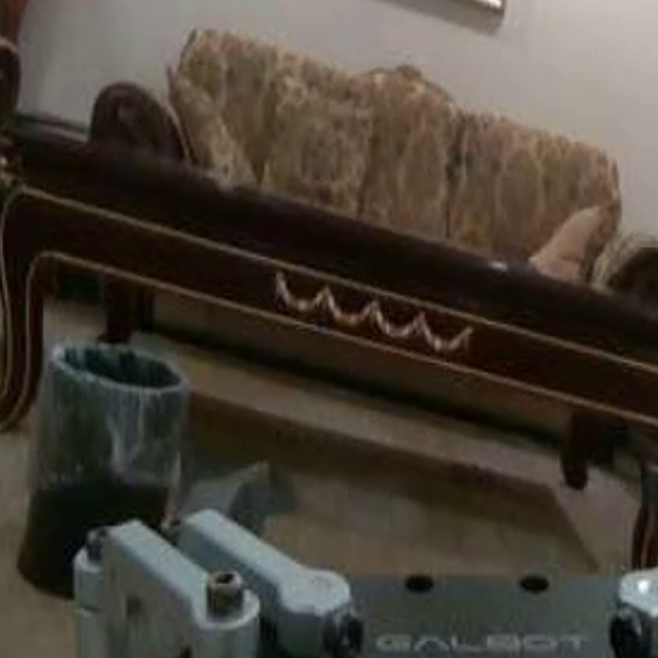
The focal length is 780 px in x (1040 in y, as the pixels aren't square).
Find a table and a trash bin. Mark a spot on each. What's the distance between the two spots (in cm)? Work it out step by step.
Table: pixel (363, 286), depth ≈ 173.8 cm
Trash bin: pixel (104, 457), depth ≈ 117.6 cm
Gap across the image ≈ 39.4 cm
Depth gap = 173.8 - 117.6 = 56.2 cm
Distance = sqrt(gap across the image^2 + depth gap^2) = sqrt(39.4^2 + 56.2^2) = 68.6 cm
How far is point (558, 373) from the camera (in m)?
1.766
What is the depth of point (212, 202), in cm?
169.2
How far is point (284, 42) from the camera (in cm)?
370.5
